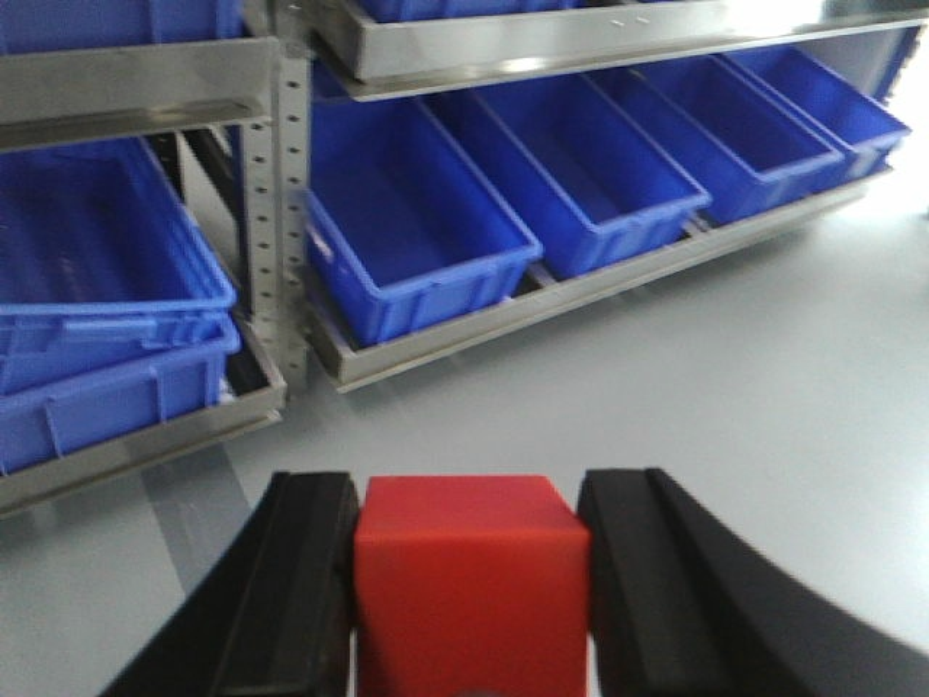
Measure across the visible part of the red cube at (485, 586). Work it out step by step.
Physical size ≈ 3.3 cm
Edge pixels: (356, 586), (588, 586)
Size in the image = 588 - 356 = 232 px
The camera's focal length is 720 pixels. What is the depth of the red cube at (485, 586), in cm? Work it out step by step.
Distance from the camera = focal length · physical size / size in the image = 720 · 3.3 / 232 = 10.2 cm
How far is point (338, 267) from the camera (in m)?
1.20
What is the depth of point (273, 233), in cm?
112.4
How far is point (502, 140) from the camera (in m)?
1.51
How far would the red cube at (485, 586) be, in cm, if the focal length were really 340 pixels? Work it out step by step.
Distance from the camera = focal length · physical size / size in the image = 340 · 3.3 / 232 = 4.8 cm
